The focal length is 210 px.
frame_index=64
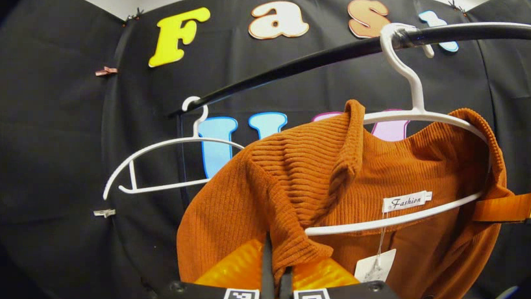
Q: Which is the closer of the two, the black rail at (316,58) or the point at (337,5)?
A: The black rail at (316,58)
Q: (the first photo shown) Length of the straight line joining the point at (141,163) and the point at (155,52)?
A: 0.565 meters
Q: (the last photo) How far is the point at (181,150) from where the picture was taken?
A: 0.490 meters
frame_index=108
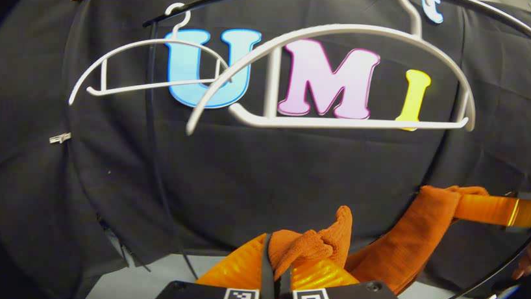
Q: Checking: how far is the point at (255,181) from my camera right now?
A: 0.812 meters
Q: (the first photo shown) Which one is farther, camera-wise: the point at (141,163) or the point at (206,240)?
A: The point at (141,163)
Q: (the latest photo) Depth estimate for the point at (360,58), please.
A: 0.616 meters
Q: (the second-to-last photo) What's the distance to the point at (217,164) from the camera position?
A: 0.711 meters
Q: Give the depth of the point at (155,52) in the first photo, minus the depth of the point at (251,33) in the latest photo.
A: 0.174 meters
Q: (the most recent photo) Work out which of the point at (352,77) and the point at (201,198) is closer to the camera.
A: The point at (352,77)
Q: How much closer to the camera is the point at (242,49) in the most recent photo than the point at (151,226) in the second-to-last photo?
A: 0.159 meters
